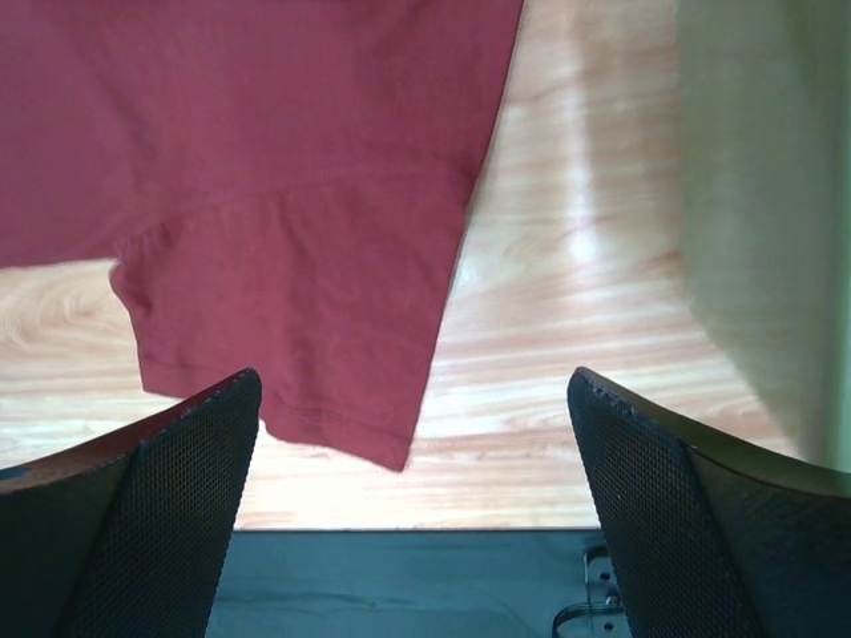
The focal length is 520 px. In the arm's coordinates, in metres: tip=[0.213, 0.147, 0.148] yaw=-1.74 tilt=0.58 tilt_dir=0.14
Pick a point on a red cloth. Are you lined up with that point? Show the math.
Red cloth: at (273, 158)
Where the gripper would land: (467, 277)
Error right in the picture ~ -0.104 m
Error up in the picture ~ 0.061 m
Picture right, in the arm's axes = (cos(yaw), sin(yaw)) = (cos(-1.74), sin(-1.74)) = (-0.168, -0.986)
Picture up, in the arm's axes = (-sin(yaw), cos(yaw)) = (0.986, -0.168)
Move = error right * picture right + error up * picture up = -0.104 * (-0.168, -0.986) + 0.061 * (0.986, -0.168) = (0.078, 0.092) m
New position = tip + move = (0.213, 0.147) + (0.078, 0.092) = (0.291, 0.239) m
Distance to move = sqrt(0.078**2 + 0.092**2) = 0.121 m
Lined up (within 0.02 m)? 0.121 >= 0.02, so no
